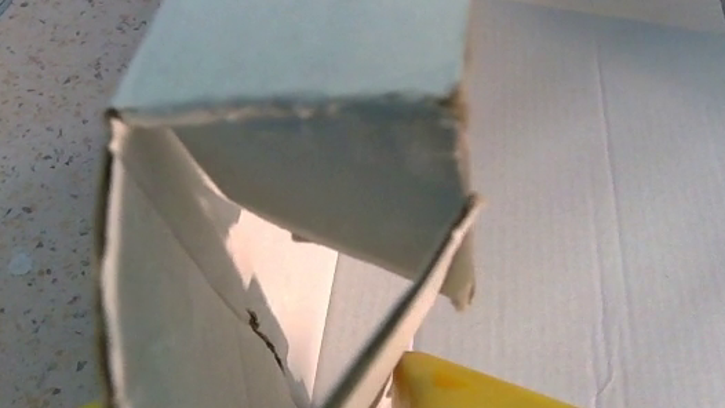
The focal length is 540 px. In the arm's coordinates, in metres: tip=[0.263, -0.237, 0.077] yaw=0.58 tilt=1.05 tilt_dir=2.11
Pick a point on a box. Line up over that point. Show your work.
Box: at (299, 19)
Where the gripper would land: (332, 381)
Gap right in the image ≈ -0.007 m
Gap up in the image ≈ 0.012 m
Image right, in the arm's axes = (cos(yaw), sin(yaw)) = (cos(0.58), sin(0.58)) = (0.836, 0.548)
Image up, in the arm's axes = (-sin(yaw), cos(yaw)) = (-0.548, 0.836)
Move = gap right × image right + gap up × image up = -0.007 × (0.836, 0.548) + 0.012 × (-0.548, 0.836) = (-0.012, 0.006) m
Goal = tip + move = (0.263, -0.237) + (-0.012, 0.006) = (0.251, -0.231) m
Length of the move = √((-0.012)² + 0.006²) = 0.013 m
Lined up already (within 0.02 m)? 0.013 < 0.02, so yes
